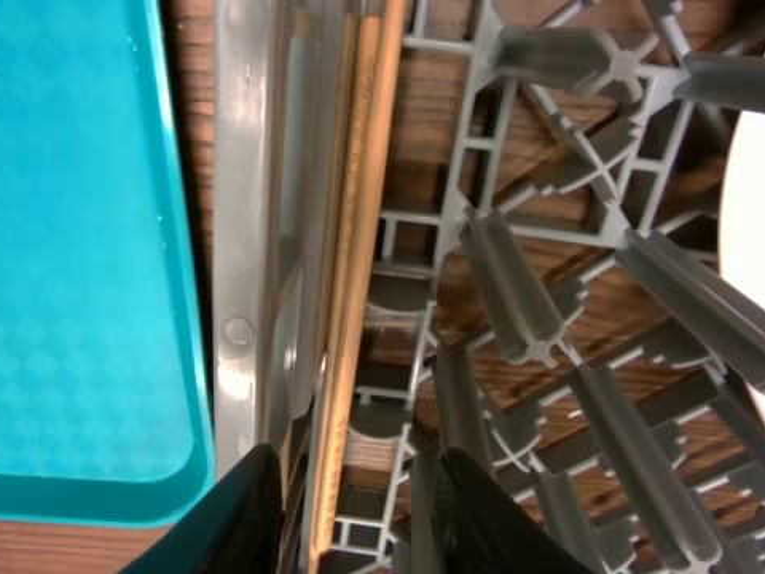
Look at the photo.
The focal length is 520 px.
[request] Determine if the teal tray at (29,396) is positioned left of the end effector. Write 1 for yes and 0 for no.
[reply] 1
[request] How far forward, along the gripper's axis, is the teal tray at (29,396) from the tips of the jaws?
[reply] about 11.9 cm
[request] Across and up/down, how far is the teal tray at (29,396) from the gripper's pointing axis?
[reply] 15.0 cm to the left, 7.2 cm down
